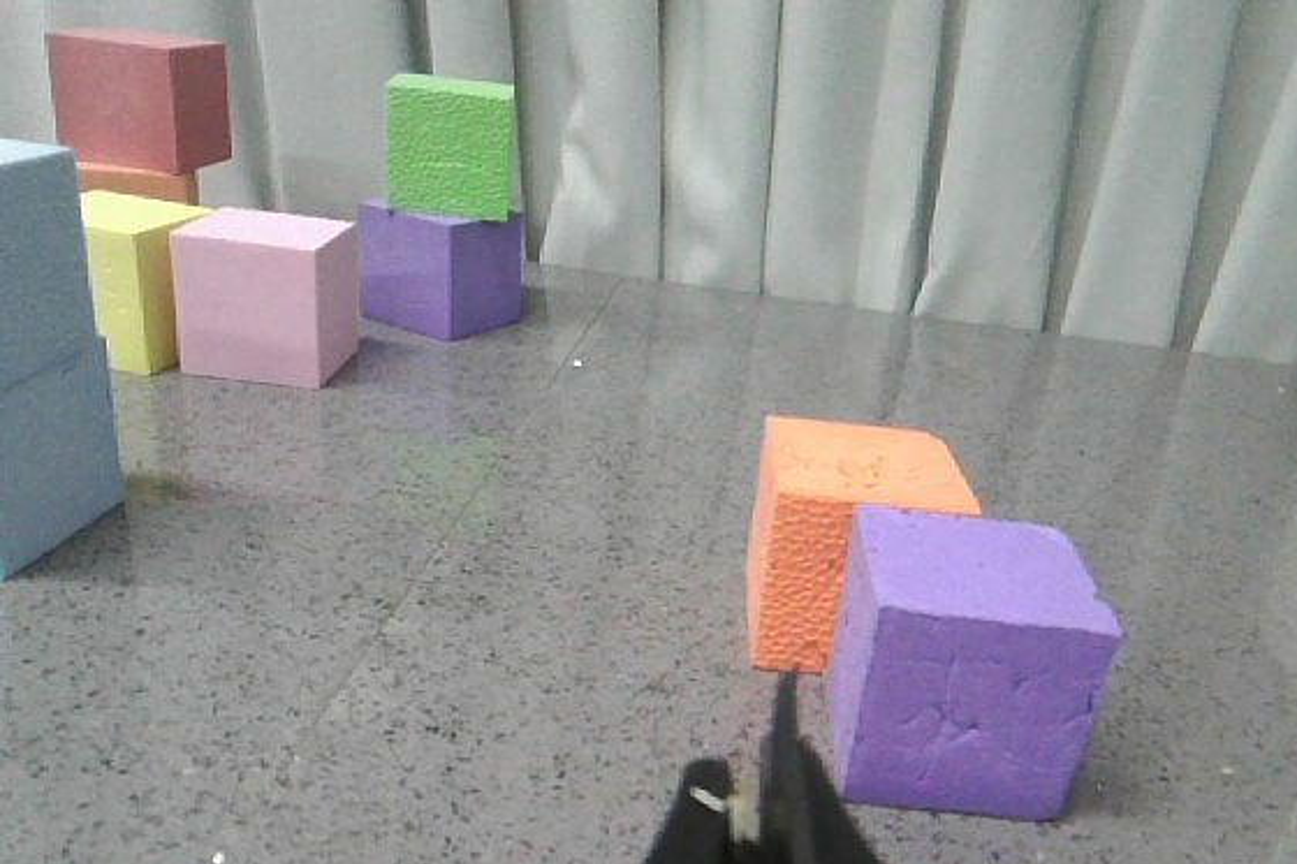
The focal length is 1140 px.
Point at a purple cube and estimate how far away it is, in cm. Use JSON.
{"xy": [976, 638], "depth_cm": 27.1}
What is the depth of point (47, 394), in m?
0.345
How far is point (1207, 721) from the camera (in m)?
0.349
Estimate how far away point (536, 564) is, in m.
0.388
